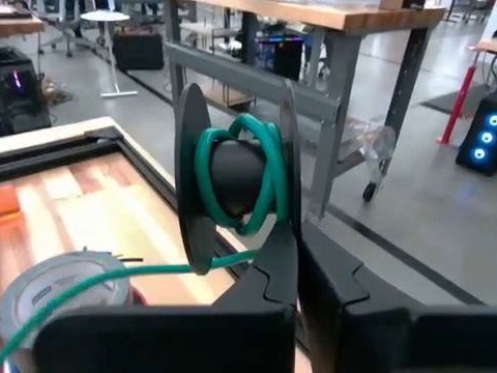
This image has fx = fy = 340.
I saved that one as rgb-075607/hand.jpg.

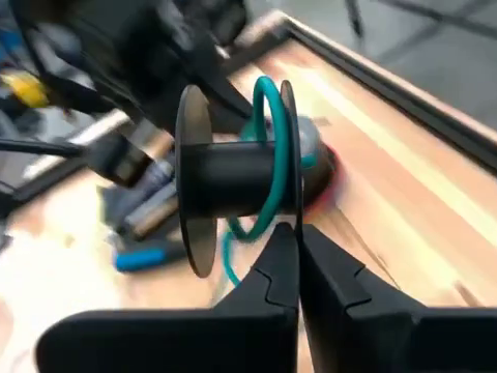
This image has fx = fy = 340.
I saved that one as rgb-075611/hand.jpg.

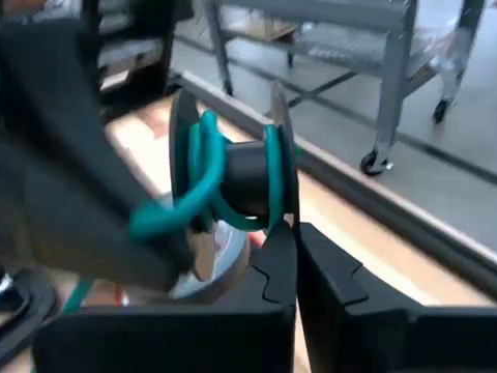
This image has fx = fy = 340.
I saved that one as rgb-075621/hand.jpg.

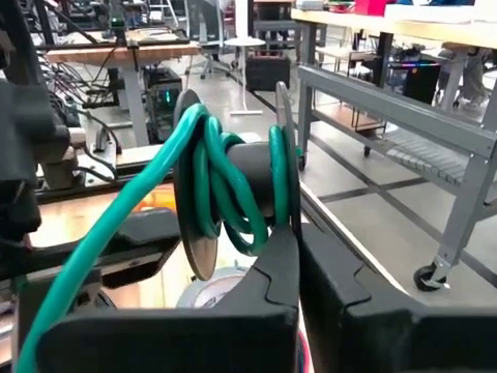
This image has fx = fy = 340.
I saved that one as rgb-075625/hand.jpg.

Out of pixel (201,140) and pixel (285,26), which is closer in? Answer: Pixel (201,140).
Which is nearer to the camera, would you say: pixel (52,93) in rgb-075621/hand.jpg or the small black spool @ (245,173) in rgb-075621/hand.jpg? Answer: Pixel (52,93) in rgb-075621/hand.jpg.
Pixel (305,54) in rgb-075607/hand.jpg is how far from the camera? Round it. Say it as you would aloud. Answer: Three hundred seventy-four centimetres.
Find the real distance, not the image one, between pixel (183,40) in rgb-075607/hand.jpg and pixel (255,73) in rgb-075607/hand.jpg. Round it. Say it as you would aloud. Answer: Sixty-nine centimetres.
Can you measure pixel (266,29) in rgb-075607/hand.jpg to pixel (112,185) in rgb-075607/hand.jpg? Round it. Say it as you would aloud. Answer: Three hundred sixty-four centimetres.
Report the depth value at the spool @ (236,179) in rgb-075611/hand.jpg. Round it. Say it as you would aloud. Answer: Eleven centimetres.
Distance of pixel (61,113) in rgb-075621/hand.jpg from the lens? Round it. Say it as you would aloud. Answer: Nine centimetres.
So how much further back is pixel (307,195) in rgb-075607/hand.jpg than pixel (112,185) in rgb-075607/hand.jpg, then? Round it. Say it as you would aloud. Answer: One hundred forty-four centimetres.
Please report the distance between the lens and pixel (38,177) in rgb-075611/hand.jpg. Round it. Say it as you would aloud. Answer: Seventy-nine centimetres.
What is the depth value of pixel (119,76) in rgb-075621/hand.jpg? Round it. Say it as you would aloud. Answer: Sixteen centimetres.
